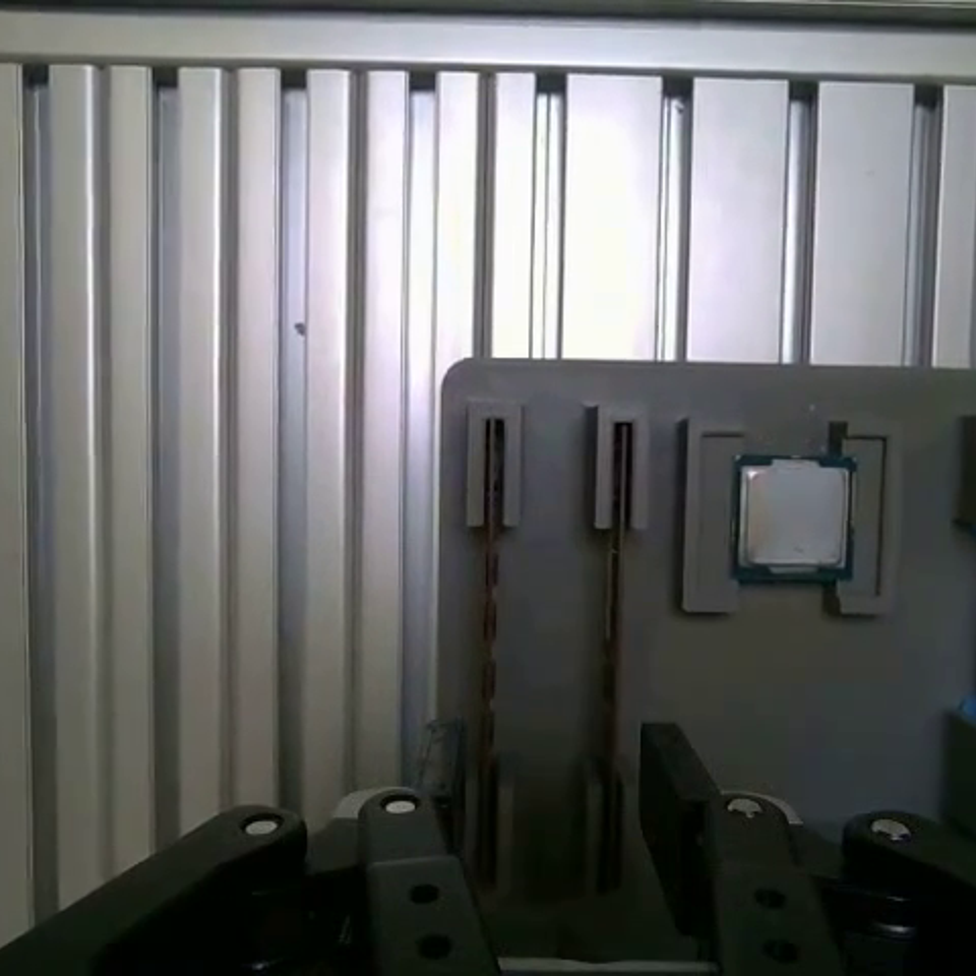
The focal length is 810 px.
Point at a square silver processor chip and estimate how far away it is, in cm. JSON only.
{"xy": [791, 533], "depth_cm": 23.6}
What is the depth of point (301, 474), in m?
0.25
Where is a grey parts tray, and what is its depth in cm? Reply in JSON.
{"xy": [810, 692], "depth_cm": 25.1}
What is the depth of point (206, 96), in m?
0.25
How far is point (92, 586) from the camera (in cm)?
25.4
